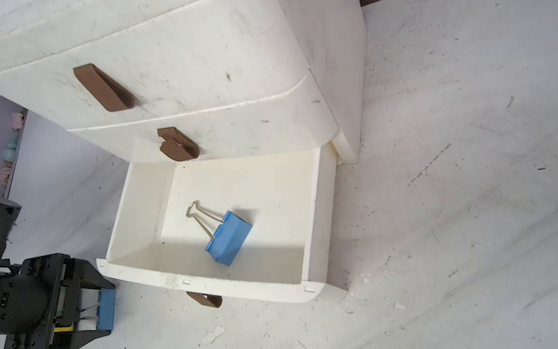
- the spot at pixel [113, 19] observed depth: 17 centimetres
- depth to the spot at pixel [391, 146]: 34 centimetres
- line length the spot at pixel [315, 142] to the spot at pixel [113, 19]: 16 centimetres
- sensor-to-spot at pixel [432, 279] distance: 28 centimetres
- the spot at pixel [384, 156] depth from viewpoint: 34 centimetres
- estimated depth of the spot at pixel [308, 343]: 30 centimetres
